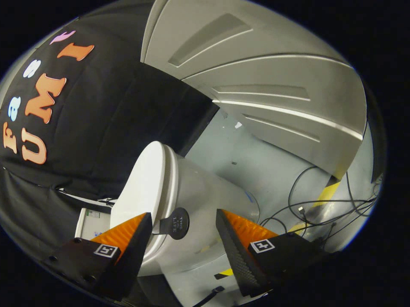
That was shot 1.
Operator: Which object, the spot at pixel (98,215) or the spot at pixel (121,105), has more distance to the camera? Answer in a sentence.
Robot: That would be the spot at pixel (121,105).
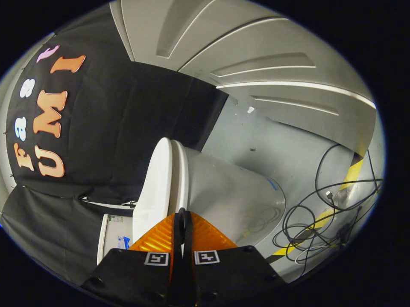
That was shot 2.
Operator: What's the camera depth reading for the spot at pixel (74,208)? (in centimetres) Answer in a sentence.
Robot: The camera is 70.9 centimeters from the spot at pixel (74,208).
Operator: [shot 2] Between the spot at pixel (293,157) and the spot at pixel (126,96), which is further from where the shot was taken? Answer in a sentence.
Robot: The spot at pixel (126,96) sits farther back.
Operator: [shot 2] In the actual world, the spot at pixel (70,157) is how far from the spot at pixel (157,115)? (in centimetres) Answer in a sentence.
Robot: It comes to 81.1 centimeters.
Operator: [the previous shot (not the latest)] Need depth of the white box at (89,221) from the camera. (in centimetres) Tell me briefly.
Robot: Looks like 36.9 centimeters.
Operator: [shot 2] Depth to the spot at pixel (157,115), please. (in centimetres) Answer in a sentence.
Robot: It's about 83.4 centimeters away.
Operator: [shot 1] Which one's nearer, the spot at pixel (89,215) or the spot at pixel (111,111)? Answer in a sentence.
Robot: It looks like the spot at pixel (89,215) is nearer.
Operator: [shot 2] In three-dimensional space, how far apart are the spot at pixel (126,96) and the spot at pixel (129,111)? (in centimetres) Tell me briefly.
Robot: ~12.4 centimeters
